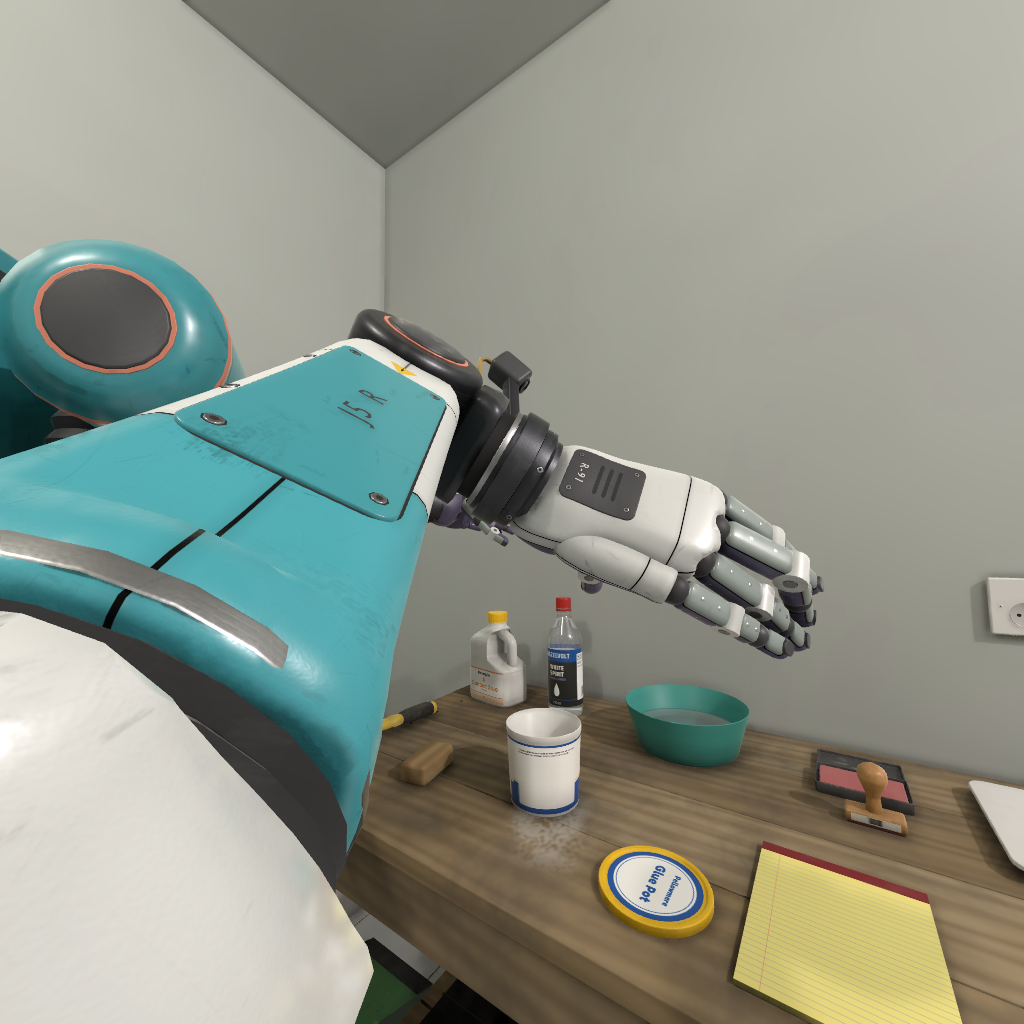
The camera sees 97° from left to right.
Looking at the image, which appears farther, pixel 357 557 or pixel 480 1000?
pixel 480 1000

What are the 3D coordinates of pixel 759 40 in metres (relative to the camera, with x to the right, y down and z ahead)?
(0.514, -0.980, 0.930)

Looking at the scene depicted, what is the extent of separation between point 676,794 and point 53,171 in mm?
1643

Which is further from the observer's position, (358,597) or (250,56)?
(250,56)

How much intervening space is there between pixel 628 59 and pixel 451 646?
1.603 m

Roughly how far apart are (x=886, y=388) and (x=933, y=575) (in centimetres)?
32.7

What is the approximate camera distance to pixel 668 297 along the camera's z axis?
1015 millimetres

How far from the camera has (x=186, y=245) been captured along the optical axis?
43.57 inches

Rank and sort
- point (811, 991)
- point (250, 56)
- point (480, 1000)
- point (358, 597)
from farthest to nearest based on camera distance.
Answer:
point (250, 56)
point (480, 1000)
point (811, 991)
point (358, 597)

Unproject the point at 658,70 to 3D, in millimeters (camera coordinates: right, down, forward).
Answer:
(345, -1039, 1054)

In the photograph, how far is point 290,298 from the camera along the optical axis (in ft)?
4.329

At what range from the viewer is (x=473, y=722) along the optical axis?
3.039ft

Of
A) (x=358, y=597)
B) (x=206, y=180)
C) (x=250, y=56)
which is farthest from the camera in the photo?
(x=250, y=56)

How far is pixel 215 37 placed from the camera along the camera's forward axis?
3.891ft

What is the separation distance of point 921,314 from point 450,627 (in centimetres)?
126.1

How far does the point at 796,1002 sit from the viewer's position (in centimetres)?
35.3

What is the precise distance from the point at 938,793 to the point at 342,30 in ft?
6.810

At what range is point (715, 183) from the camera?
0.967 m

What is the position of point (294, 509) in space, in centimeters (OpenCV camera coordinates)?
(-3.6, 0.0, 7.5)

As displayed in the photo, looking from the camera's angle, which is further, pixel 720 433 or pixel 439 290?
pixel 439 290

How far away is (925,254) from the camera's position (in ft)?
2.505

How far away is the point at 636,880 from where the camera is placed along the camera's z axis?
1.573 feet

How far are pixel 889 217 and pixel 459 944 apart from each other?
126.9 cm
